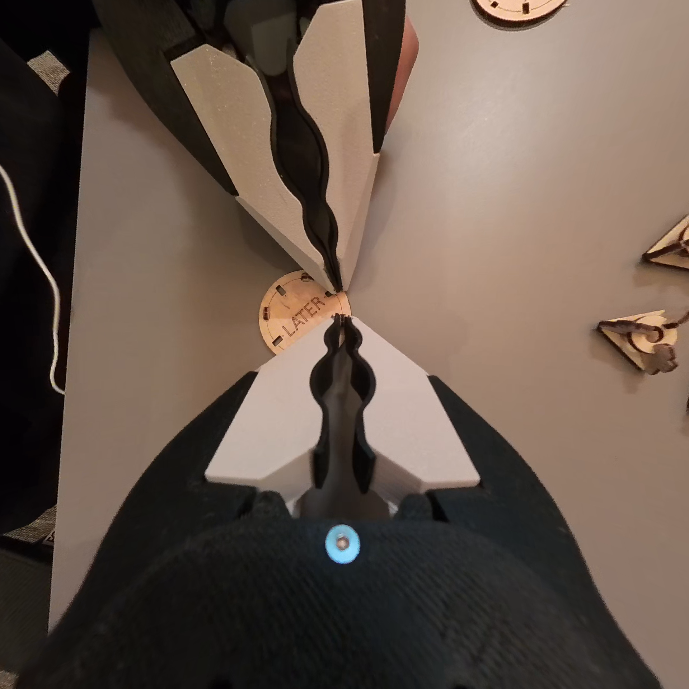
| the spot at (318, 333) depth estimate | 12 centimetres. |
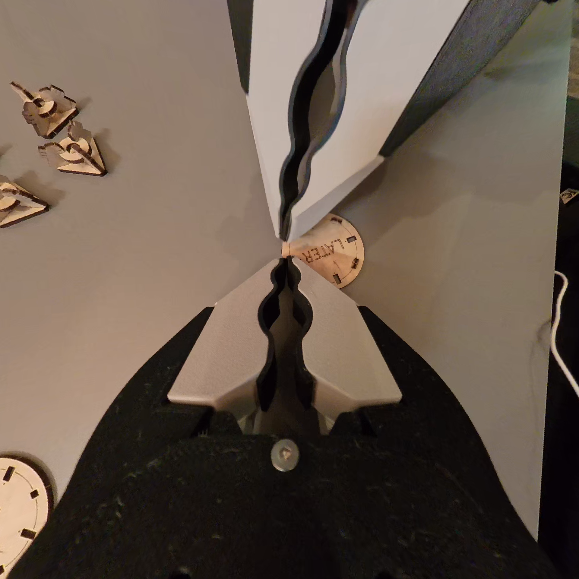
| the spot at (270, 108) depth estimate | 9 centimetres. |
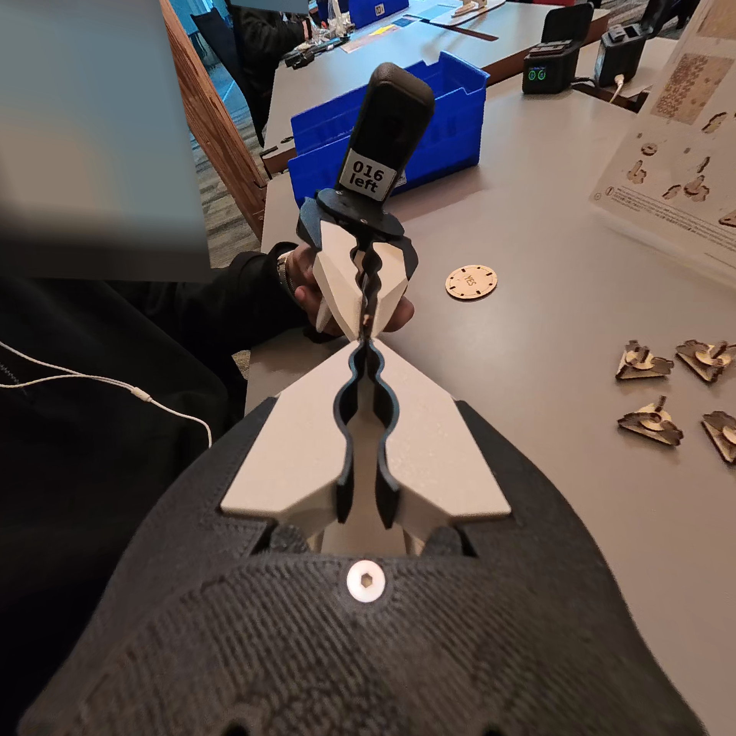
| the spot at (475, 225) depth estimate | 39 centimetres. |
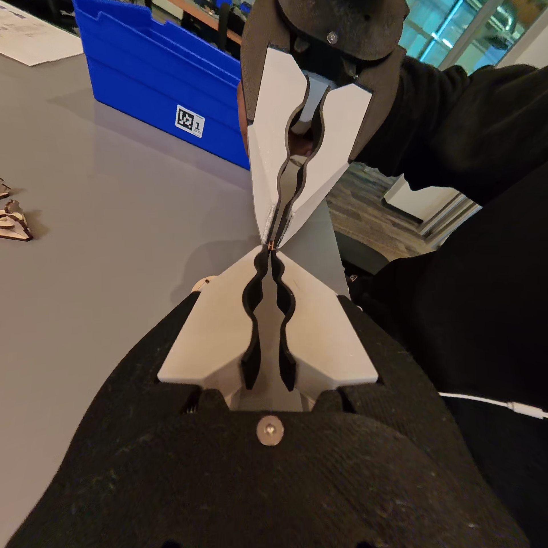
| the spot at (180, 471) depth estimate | 4 centimetres. |
